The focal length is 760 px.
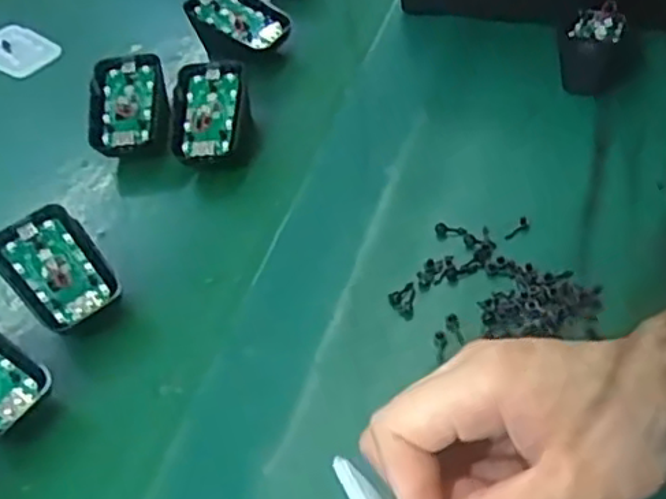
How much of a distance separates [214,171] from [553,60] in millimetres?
235

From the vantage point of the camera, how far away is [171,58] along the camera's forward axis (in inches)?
23.32

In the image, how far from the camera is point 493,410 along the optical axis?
8.85 inches

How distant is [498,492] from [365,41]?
41.5 cm

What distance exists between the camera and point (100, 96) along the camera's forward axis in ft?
1.70

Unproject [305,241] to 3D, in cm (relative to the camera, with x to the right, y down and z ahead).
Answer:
(-1.4, -0.4, 44.0)

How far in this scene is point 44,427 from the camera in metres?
0.39

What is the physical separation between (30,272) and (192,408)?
0.12 metres

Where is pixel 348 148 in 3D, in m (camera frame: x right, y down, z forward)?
(0.012, -0.064, 0.492)

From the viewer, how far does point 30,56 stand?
24.17 inches

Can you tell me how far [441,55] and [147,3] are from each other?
0.814ft

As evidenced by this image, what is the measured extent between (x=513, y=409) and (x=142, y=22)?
1.624 ft

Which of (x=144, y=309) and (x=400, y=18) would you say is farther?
(x=400, y=18)

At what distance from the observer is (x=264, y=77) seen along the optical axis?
54.8 centimetres

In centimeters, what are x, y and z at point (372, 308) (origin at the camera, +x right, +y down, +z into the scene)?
(2.2, 3.1, 39.6)

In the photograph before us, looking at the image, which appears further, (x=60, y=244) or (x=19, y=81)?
(x=19, y=81)

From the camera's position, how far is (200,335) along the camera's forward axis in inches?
16.03

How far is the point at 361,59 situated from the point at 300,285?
213 mm

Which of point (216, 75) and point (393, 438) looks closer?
point (393, 438)

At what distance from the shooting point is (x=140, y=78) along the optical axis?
51.7 centimetres

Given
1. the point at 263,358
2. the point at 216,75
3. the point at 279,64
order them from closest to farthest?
the point at 263,358 → the point at 216,75 → the point at 279,64

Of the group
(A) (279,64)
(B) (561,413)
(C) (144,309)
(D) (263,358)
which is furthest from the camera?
(A) (279,64)

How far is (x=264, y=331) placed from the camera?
399 millimetres
